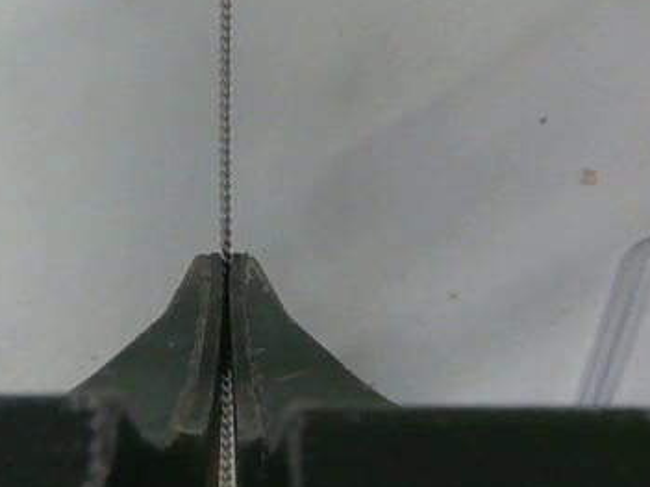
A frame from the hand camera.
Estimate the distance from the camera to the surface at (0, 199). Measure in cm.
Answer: 16.6
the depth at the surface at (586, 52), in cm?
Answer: 19.0
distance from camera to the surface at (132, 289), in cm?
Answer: 17.4
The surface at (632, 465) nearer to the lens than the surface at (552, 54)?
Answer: yes
